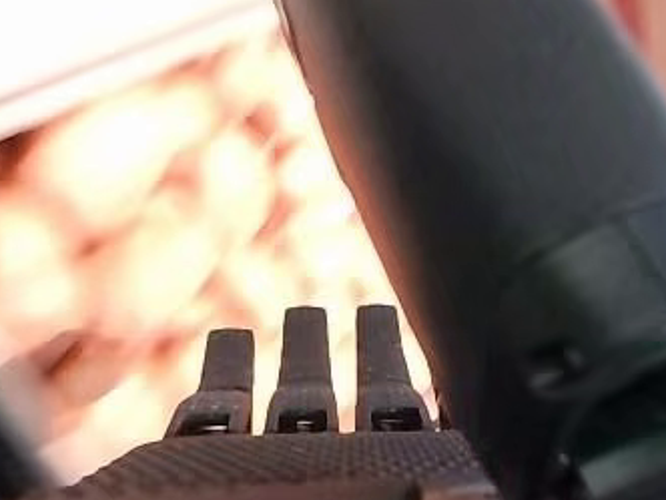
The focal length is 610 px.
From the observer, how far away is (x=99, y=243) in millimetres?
305

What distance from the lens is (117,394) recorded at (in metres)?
0.311

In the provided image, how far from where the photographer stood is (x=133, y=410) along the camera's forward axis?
31.6 centimetres

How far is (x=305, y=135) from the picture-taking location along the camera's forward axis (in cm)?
43.4

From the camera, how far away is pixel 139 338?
32.1 centimetres

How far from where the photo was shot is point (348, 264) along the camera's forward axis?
473 mm

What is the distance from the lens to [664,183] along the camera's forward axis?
49 millimetres

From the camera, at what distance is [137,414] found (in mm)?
317

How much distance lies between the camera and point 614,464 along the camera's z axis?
0.173 ft
